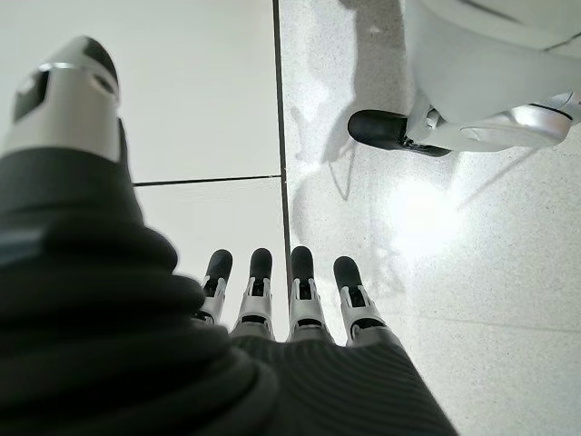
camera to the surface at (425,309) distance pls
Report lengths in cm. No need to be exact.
Somewhere near 56 centimeters.
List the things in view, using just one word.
Hand
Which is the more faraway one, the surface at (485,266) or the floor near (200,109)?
I think the surface at (485,266).
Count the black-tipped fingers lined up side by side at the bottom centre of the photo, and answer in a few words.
Four fingers
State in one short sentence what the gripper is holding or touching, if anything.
The gripper isn't holding anything.
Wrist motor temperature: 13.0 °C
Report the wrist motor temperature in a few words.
13.0 °C
